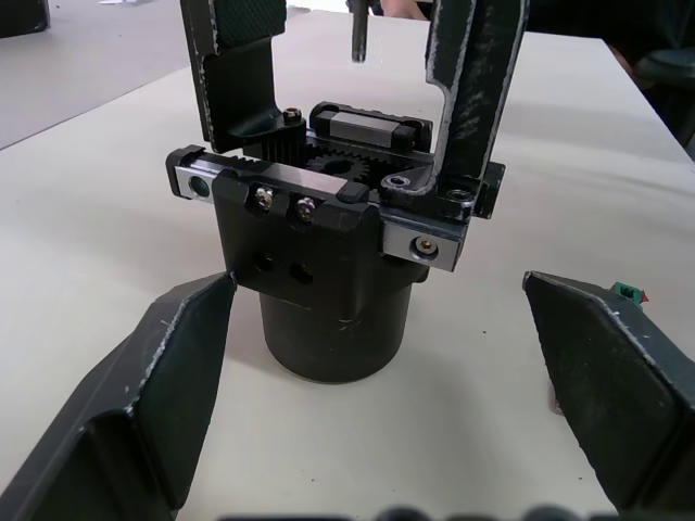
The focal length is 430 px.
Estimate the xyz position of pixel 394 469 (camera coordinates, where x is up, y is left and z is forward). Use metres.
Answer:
(-0.054, -0.012, 0.110)

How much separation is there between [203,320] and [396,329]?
65 mm

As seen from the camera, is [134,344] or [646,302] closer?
[134,344]

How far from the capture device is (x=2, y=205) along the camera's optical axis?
8.00 inches

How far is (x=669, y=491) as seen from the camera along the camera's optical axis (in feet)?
0.198

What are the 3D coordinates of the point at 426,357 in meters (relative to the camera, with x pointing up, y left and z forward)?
(-0.032, -0.025, 0.138)

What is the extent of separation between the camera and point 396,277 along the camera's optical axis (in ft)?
0.336

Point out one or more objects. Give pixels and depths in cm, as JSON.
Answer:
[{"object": "silver screw", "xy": [421, 245], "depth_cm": 8.9}]

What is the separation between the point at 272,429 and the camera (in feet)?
0.386

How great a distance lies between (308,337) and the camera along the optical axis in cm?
11.8

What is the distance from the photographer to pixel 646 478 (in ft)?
0.205

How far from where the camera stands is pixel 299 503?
0.339 ft

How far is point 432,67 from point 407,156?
0.126 ft

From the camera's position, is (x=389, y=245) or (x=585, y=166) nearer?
(x=389, y=245)

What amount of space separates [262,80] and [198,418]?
0.083 meters

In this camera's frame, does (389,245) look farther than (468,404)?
No

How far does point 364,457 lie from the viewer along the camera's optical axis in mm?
112

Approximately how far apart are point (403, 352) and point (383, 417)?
0.98 inches
